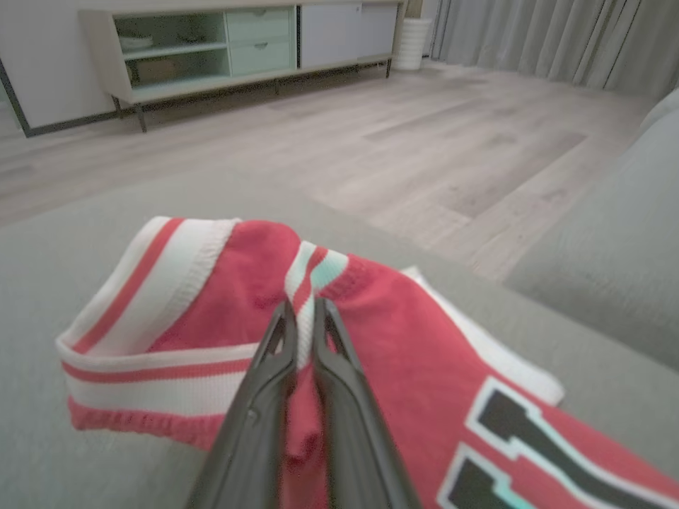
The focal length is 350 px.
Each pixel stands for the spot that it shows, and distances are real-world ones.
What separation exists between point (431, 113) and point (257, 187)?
6.100 feet

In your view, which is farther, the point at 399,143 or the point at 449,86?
the point at 449,86

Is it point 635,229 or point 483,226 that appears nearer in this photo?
point 635,229

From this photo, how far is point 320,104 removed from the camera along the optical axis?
2.12 meters

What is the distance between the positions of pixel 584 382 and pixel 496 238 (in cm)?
88.9

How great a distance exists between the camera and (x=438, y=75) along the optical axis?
2886mm

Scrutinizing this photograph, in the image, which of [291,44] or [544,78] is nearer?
[291,44]

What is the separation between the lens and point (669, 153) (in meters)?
0.66

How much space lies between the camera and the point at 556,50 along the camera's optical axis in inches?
112.86

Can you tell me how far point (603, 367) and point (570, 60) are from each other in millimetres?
3399

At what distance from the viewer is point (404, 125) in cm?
185.3

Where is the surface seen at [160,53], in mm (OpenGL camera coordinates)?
(-825, 929, -1580)

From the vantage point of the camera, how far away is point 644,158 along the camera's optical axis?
66.5cm

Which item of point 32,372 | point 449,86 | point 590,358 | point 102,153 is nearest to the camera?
point 32,372

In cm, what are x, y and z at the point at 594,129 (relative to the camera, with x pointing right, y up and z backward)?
(130.0, 63.9, -194.6)

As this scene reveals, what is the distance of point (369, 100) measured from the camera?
7.382 ft

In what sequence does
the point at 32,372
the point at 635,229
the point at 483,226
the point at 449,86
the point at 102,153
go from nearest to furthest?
the point at 32,372 → the point at 635,229 → the point at 483,226 → the point at 102,153 → the point at 449,86

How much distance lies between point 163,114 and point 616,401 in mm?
2231

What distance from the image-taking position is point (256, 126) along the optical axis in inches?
69.75

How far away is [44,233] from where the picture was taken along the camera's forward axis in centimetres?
32.9

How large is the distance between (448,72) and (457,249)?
8.417ft

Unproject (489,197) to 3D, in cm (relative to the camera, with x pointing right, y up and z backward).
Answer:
(50.2, 18.9, -125.2)

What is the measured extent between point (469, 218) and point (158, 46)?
1.69 m
